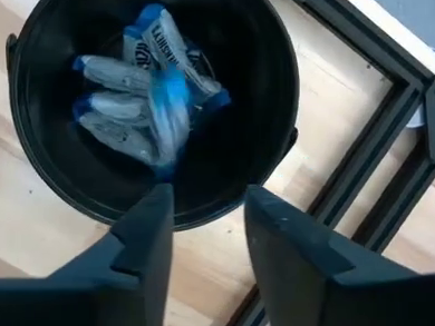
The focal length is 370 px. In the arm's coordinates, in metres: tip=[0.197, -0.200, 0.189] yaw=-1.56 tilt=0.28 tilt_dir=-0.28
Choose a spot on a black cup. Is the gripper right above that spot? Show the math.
Black cup: pixel (153, 90)
Going straight down, the gripper lands at: (181, 150)
Offset right in the image ≈ -0.020 m
Offset up in the image ≈ 0.041 m
Image right, in the arm's axes = (cos(yaw), sin(yaw)) = (cos(-1.56), sin(-1.56)) = (0.011, -1.000)
Image up, in the arm's axes = (-sin(yaw), cos(yaw)) = (1.000, 0.011)
Move = offset right × image right + offset up × image up = -0.020 × (0.011, -1.000) + 0.041 × (1.000, 0.011) = (0.041, 0.020) m
Target = tip + move = (0.197, -0.200) + (0.041, 0.020) = (0.238, -0.180) m
Length of the move = √(0.041² + 0.020²) = 0.046 m
Lined up (within 0.02 m)? 0.046 ≥ 0.02, so no
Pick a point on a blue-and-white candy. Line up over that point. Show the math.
Blue-and-white candy: pixel (163, 113)
Going straight down, the gripper lands at: (181, 150)
Offset right in the image ≈ -0.013 m
Offset up in the image ≈ 0.026 m
Image right, in the arm's axes = (cos(yaw), sin(yaw)) = (cos(-1.56), sin(-1.56)) = (0.011, -1.000)
Image up, in the arm's axes = (-sin(yaw), cos(yaw)) = (1.000, 0.011)
Move = offset right × image right + offset up × image up = -0.013 × (0.011, -1.000) + 0.026 × (1.000, 0.011) = (0.026, 0.013) m
Target = tip + move = (0.197, -0.200) + (0.026, 0.013) = (0.223, -0.187) m
Length of the move = √(0.026² + 0.013²) = 0.029 m
Lined up before the move (within 0.02 m)? 0.029 ≥ 0.02, so no
